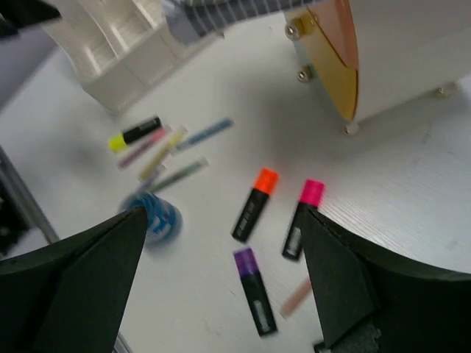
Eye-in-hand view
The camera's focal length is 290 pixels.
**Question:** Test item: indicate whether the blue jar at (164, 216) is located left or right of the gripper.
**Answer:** Confirmed: left.

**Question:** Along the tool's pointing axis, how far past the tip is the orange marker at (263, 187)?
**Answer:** The orange marker at (263, 187) is 0.164 meters ahead.

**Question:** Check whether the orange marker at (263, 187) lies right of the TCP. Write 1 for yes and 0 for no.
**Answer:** 1

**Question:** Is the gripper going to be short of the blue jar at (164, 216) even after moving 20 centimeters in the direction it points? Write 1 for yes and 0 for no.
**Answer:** 0

